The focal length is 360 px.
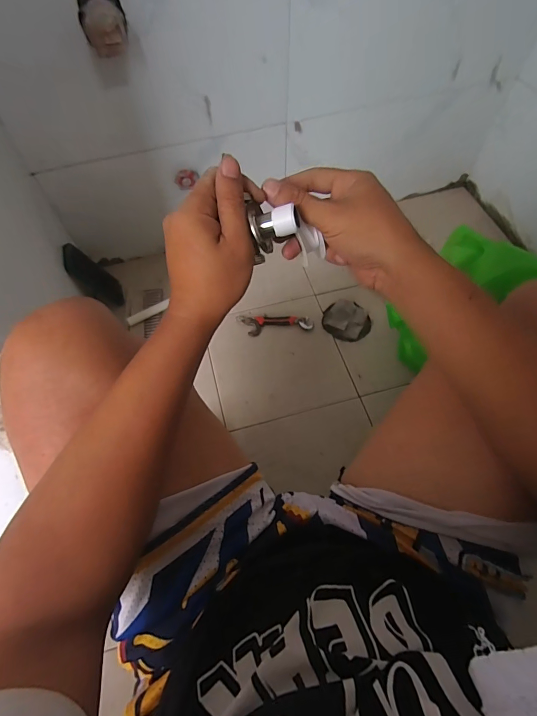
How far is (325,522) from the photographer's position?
0.385m

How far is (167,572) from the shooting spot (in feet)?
1.086

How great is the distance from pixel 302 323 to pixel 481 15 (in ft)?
2.473

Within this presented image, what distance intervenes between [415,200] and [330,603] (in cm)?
115.9

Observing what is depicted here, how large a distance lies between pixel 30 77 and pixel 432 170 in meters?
1.005

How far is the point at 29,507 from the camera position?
249 millimetres

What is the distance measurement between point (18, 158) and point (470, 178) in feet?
3.922

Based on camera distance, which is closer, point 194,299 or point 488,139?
point 194,299

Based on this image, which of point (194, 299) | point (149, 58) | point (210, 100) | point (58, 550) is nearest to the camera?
point (58, 550)

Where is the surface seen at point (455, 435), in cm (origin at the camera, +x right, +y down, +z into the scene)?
(17.6, 7.3, 33.7)

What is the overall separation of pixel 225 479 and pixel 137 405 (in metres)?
0.152

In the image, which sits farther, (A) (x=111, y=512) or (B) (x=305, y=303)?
(B) (x=305, y=303)

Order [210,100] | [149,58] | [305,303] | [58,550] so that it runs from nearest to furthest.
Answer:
[58,550] < [149,58] < [210,100] < [305,303]

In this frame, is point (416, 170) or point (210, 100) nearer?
point (210, 100)

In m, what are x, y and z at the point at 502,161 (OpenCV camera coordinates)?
(0.640, -0.538, 0.976)

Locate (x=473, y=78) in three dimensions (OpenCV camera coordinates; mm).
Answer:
(497, -676, 863)

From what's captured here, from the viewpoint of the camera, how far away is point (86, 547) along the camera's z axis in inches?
9.15

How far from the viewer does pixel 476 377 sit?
29.0cm

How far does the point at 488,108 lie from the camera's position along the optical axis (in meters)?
0.950

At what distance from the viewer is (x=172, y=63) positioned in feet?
2.120

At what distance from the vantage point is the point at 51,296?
732mm

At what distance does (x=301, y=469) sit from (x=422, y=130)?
94.5 centimetres

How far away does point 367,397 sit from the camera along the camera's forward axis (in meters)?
0.786
